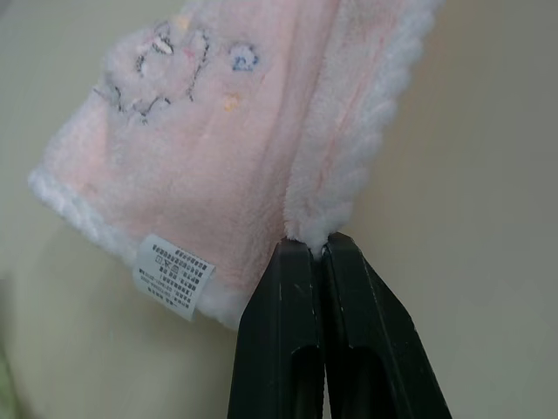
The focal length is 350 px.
- How far from the camera would you say the white label at (174, 275) is? Round it.
- The distance between the camera and the white label at (174, 275) comes out to 0.10 meters.
